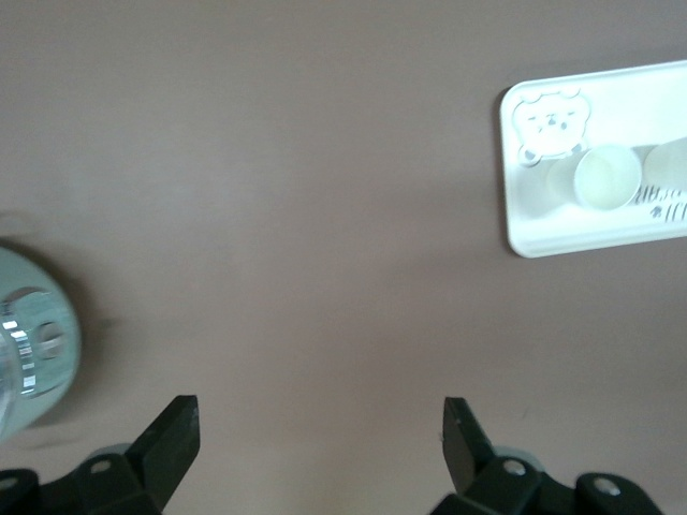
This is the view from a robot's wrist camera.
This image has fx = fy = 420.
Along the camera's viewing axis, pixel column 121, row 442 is 583 millimetres out.
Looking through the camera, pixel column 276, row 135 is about 520 millimetres away.
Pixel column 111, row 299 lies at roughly 547 millimetres from the camera.
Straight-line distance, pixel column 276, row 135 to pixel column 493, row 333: 392 millimetres.
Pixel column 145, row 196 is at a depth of 526 millimetres.
